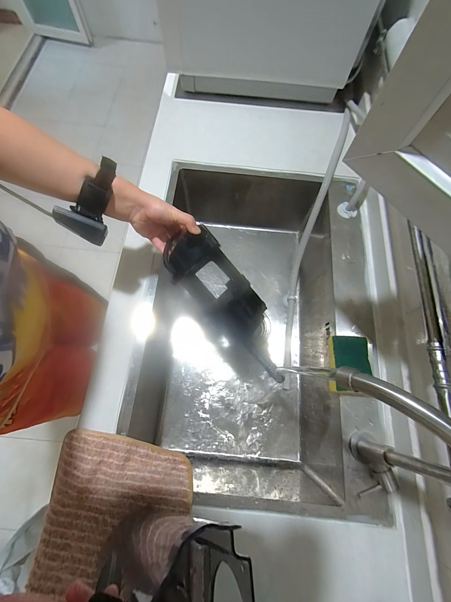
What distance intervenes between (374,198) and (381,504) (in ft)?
1.953

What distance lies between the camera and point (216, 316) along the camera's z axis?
494 mm

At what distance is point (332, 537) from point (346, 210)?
0.598 metres

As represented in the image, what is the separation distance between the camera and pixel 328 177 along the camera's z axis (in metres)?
0.620

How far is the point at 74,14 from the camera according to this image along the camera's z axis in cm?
148.7

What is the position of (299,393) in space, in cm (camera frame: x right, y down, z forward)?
(17.9, 22.3, 61.9)

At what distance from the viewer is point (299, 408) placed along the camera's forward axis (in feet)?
2.012

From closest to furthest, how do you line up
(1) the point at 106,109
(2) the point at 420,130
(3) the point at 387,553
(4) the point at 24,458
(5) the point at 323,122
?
(2) the point at 420,130, (3) the point at 387,553, (5) the point at 323,122, (4) the point at 24,458, (1) the point at 106,109

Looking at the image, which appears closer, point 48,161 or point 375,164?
point 375,164

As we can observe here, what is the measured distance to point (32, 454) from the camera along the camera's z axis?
1.030 metres

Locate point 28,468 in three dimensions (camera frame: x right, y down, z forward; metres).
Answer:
(-0.770, 0.657, 1.010)

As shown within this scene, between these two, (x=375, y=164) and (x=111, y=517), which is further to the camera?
(x=111, y=517)

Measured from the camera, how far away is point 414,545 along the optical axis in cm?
37.7

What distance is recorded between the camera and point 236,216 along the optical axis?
73.4 centimetres

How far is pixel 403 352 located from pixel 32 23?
2.588 meters

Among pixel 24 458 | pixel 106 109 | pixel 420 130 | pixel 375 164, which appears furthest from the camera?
pixel 106 109

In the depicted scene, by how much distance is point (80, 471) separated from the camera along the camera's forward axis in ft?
1.288

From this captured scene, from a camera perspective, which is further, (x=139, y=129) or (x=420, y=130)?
(x=139, y=129)

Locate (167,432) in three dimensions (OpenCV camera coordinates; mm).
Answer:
(-133, 299, 587)

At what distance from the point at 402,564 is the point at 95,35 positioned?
2.668 m

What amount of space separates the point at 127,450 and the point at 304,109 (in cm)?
89.2

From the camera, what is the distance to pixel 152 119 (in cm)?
168.1

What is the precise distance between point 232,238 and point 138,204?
410mm
